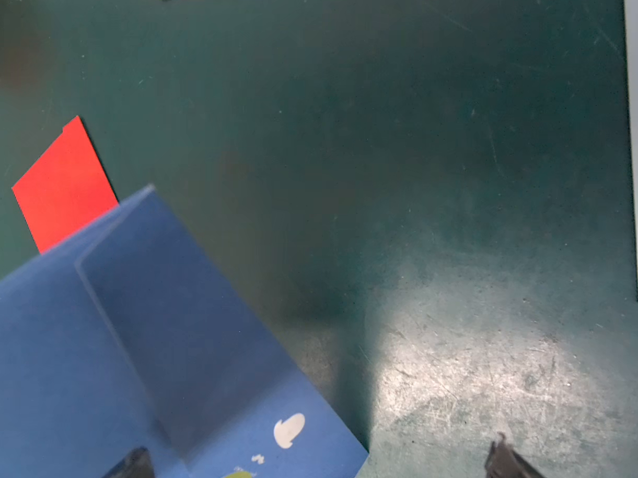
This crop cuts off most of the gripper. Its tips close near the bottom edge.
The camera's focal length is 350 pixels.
Which way should you move, and how far in each direction, so you point directly at the envelope at <112, 353>?
A) 4.8 centimeters left; 3.5 centimeters up
B) 4.8 centimeters right; 3.5 centimeters down
C) 4.8 centimeters right; 3.5 centimeters up
D) 4.8 centimeters left; 3.5 centimeters down
Answer: A)
